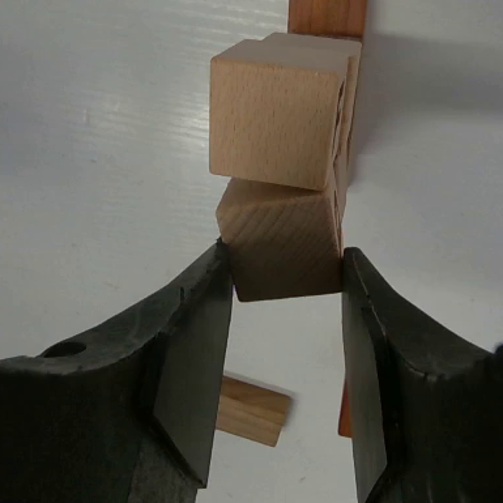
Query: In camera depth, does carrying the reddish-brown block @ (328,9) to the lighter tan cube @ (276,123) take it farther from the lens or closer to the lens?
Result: closer
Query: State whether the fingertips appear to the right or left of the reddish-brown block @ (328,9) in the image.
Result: left
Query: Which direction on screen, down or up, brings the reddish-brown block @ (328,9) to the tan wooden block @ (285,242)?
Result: down
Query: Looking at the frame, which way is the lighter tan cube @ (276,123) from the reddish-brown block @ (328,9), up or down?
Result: down
